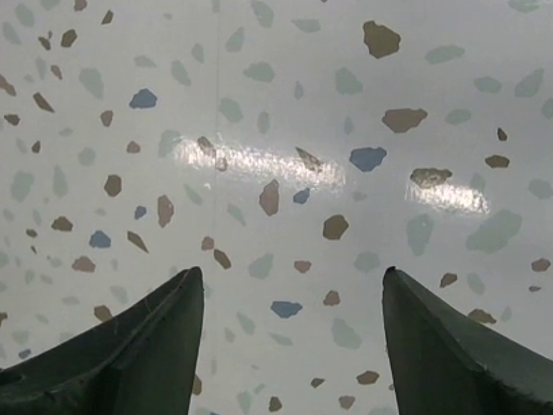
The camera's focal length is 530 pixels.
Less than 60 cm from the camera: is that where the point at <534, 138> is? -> Yes
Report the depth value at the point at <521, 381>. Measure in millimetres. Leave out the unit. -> 69
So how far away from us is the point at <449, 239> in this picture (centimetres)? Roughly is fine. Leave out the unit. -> 26
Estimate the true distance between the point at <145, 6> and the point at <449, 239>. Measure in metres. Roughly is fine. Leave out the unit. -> 0.20
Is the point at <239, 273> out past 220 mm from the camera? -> Yes
